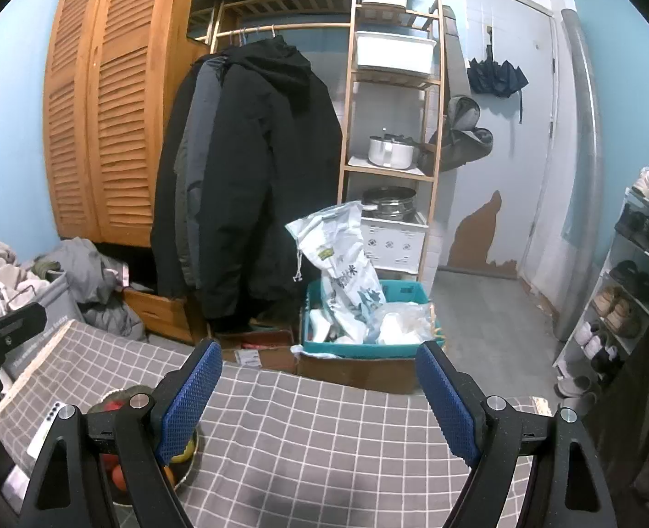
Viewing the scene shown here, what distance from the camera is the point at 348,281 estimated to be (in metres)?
0.711

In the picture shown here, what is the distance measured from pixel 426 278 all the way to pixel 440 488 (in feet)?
3.436

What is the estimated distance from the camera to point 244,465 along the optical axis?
0.331 m

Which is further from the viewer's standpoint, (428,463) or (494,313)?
(494,313)

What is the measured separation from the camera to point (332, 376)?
0.683 metres

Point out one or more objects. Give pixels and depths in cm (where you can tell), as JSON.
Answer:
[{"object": "white phone", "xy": [45, 432]}, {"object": "bowl", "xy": [185, 470], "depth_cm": 30.5}]

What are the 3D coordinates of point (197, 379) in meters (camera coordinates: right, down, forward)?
(-0.044, 0.040, 0.085)

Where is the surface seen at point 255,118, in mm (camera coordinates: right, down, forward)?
(-168, -356, 614)

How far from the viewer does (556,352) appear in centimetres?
104.1

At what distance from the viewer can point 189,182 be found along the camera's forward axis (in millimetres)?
629

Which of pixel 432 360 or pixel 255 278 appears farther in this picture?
pixel 255 278

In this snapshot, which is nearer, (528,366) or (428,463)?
(428,463)

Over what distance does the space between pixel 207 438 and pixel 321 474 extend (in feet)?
0.632

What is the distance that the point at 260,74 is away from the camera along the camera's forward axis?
60.1 cm

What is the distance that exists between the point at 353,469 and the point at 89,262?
100.0cm

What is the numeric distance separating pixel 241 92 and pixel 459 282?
1581mm

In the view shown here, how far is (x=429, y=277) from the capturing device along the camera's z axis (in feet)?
4.193

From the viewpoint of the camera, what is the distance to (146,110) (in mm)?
616
